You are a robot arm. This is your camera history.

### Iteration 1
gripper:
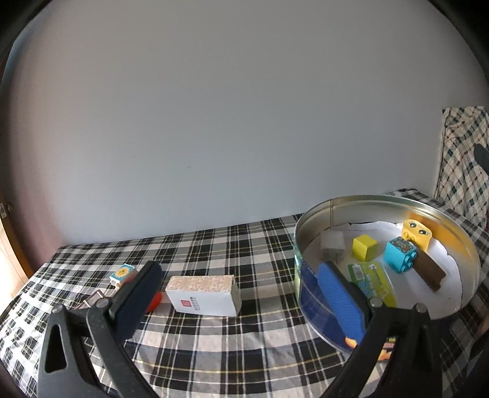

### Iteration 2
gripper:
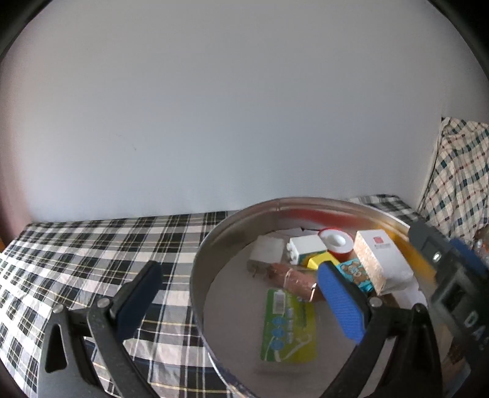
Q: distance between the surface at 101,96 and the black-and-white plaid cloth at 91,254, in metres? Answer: 0.29 m
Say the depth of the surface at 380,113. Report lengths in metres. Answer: 0.31 m
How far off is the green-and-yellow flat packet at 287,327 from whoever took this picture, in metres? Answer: 0.12 m
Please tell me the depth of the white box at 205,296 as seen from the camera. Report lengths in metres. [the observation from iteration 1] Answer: 0.17 m
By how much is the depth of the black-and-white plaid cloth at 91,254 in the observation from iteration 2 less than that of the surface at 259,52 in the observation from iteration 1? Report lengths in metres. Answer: 0.06 m
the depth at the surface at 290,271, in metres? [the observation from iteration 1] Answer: 0.24 m
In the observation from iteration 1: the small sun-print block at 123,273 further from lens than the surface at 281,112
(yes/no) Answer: no
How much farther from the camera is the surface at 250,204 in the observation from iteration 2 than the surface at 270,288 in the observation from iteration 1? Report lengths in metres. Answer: 0.15 m
